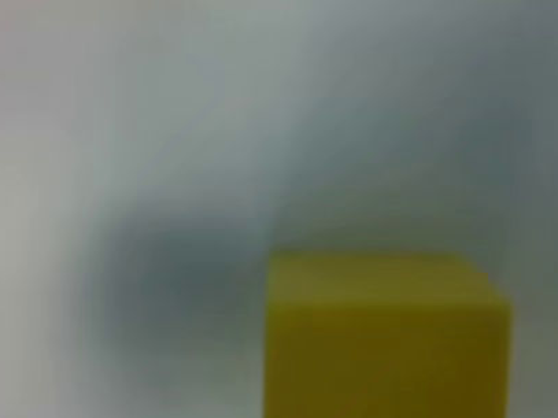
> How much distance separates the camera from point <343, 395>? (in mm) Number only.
126
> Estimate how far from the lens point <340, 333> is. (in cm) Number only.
12
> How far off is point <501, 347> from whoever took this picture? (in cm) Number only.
13
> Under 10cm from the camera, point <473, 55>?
no
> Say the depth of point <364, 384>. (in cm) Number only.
13
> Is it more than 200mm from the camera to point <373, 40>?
no
